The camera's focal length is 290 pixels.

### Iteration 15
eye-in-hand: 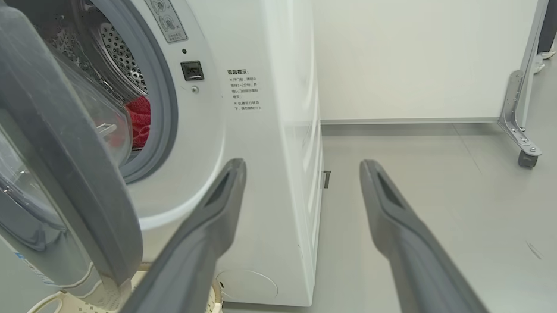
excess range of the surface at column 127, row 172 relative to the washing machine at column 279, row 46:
0.106 meters.

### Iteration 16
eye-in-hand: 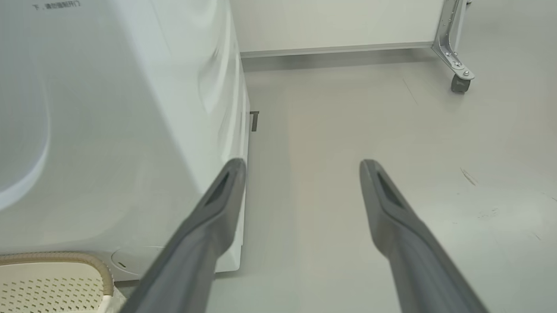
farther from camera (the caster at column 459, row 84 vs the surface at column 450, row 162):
The caster at column 459, row 84.
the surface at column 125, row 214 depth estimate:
0.306 meters.
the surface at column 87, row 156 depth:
0.244 meters.
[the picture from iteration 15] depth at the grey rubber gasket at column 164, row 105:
0.318 meters.
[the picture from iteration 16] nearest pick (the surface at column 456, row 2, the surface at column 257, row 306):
The surface at column 257, row 306.
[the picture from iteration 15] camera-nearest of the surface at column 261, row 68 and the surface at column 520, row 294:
The surface at column 261, row 68.
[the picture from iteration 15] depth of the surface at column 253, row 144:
0.317 meters.
